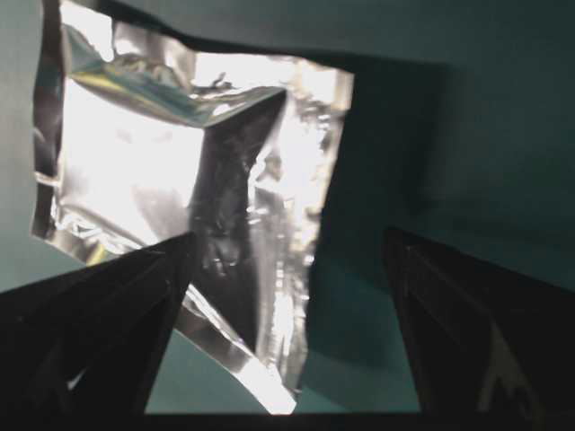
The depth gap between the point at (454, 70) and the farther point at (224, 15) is 0.05 meters.
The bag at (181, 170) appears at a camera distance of 0.23 meters.
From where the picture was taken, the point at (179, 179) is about 0.23 meters away.
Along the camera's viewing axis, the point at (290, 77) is 0.19 meters out.
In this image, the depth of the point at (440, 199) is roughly 0.16 meters.
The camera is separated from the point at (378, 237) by 0.17 meters.
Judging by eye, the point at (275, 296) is 0.20 meters from the camera.
